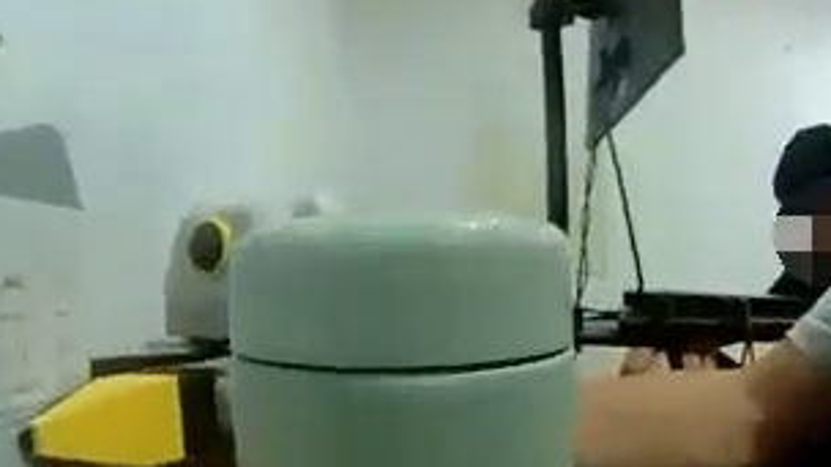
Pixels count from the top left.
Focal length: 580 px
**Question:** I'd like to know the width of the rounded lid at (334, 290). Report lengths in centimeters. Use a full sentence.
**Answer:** Width-wise, the rounded lid at (334, 290) comes in at 1.9 cm.

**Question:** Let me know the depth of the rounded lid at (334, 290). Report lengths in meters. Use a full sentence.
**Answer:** The distance between the lens and the rounded lid at (334, 290) is 0.073 m.

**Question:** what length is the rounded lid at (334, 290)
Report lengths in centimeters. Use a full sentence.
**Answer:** Based on the photo, the length of the rounded lid at (334, 290) is estimated at 5.0 cm.

